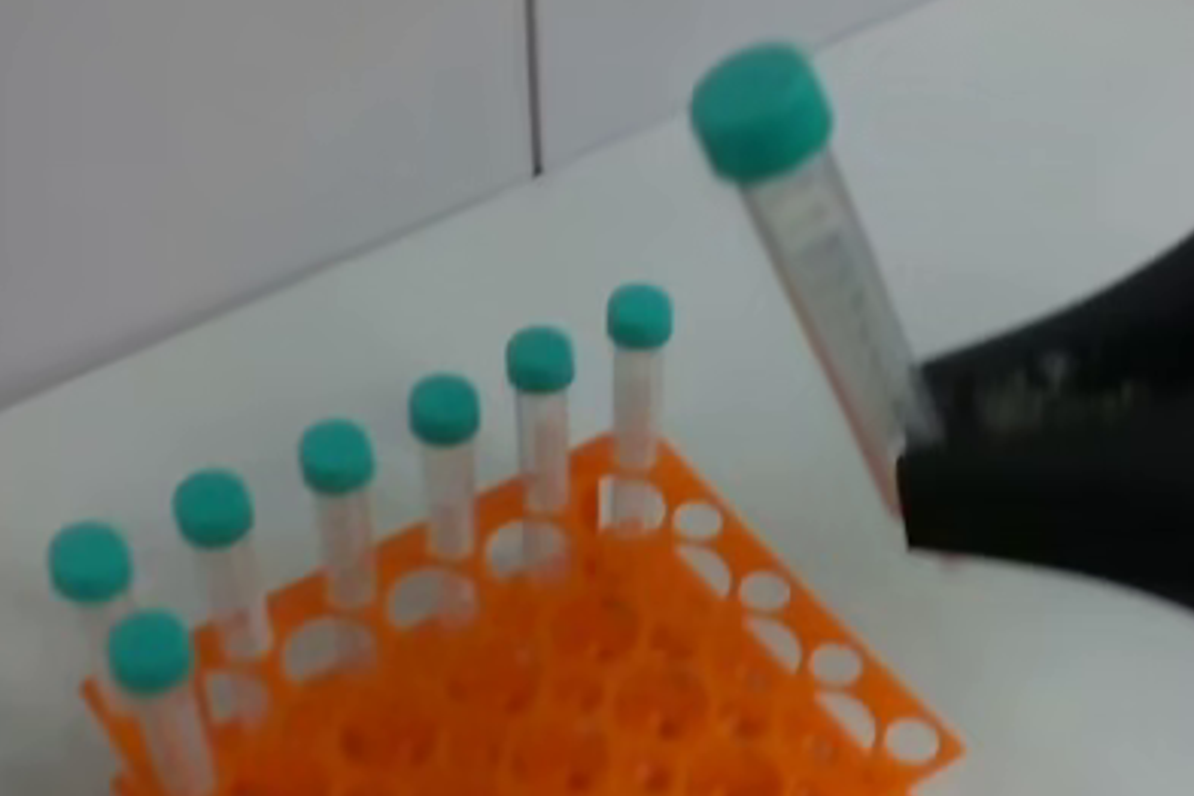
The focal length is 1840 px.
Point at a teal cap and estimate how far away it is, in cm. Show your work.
Pixel: (764, 116)
Endpoints: (699, 141), (821, 85)
Apparent size = sqrt((821 - 699)^2 + (141 - 85)^2) = 134 px
True size: about 2.0 cm
Depth = focal length * true size / apparent size = 1840 * 2.0 / 134 = 27.5 cm
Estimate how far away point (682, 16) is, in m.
0.736
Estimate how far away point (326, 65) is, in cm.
65.4
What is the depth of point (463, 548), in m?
0.569
